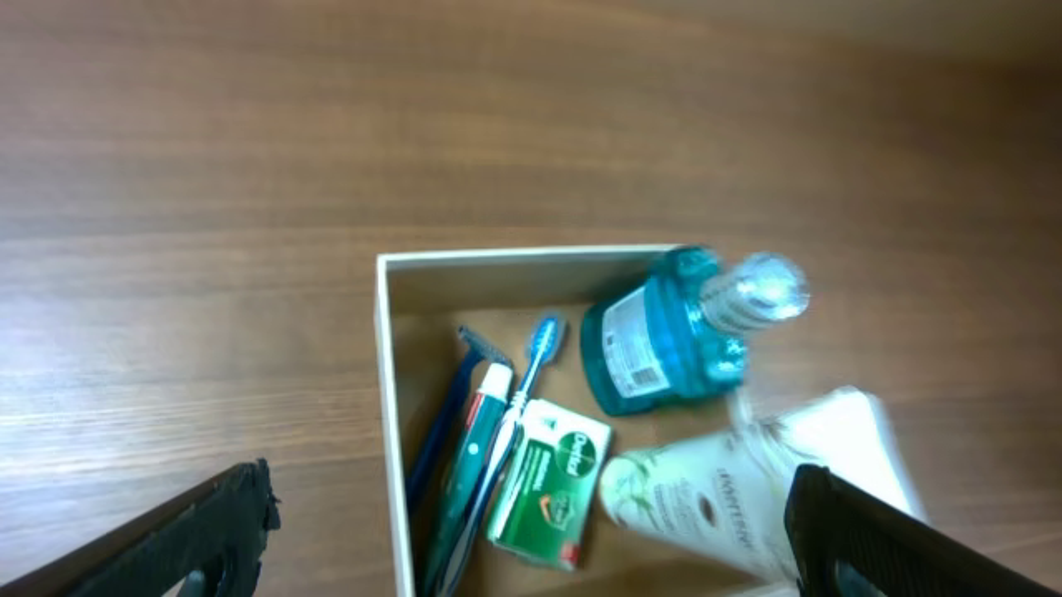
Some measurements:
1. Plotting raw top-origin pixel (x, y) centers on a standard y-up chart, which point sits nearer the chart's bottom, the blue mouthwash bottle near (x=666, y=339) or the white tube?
The blue mouthwash bottle
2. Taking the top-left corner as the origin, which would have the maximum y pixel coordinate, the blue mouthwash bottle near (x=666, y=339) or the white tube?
The white tube
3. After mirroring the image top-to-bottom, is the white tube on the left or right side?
Right
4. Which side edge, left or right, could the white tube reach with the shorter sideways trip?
Right
